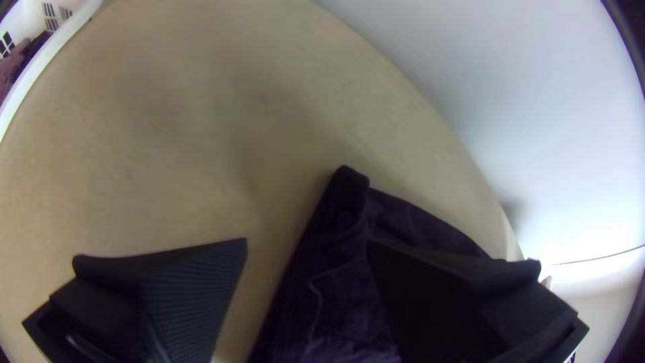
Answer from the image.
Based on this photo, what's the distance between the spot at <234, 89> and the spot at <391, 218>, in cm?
16.6 centimetres
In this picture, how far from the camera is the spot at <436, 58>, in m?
0.312 metres
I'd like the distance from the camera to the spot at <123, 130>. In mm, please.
118 millimetres
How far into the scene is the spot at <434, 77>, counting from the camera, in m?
0.346 metres
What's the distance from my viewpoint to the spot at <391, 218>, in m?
0.188 metres
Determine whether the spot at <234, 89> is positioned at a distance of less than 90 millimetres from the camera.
No
